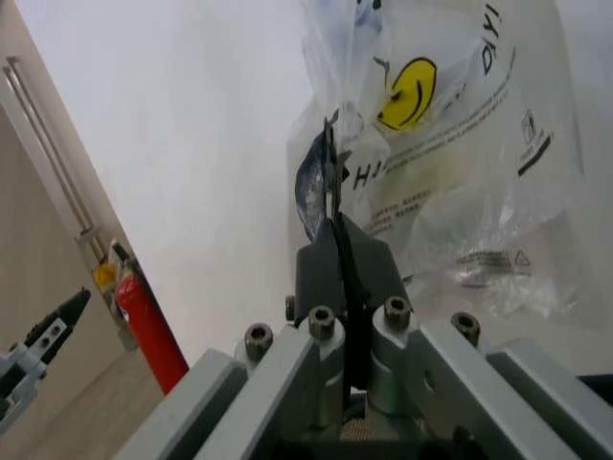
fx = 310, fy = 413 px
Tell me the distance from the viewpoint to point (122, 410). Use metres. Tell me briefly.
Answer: Point (122, 410) sits 1.425 m from the camera.
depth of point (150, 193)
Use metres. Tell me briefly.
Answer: Along the camera's viewing axis, point (150, 193) is 0.788 m out.
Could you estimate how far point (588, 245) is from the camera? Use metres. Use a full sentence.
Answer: Relative to the camera, point (588, 245) sits at a depth of 0.430 m.
